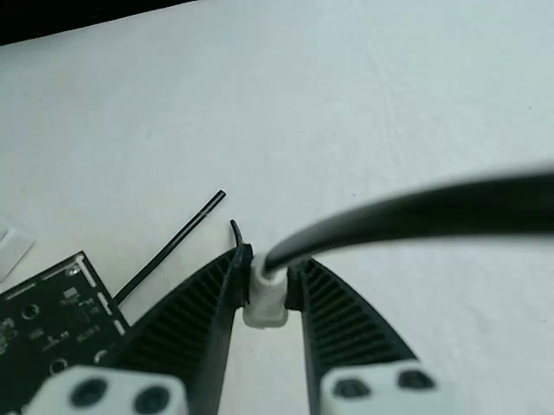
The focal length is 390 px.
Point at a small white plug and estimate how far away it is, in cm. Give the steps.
Pixel: (264, 298)
Edge pixels: (249, 290), (286, 290)
Span in pixels = 286 - 249 = 37 px
Real span ≈ 1.2 cm
Depth = focal length × real span / span in pixels = 390 × 1.2 / 37 = 12.6 cm
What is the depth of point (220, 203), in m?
0.259
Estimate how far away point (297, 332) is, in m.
0.220
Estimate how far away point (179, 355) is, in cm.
8.6
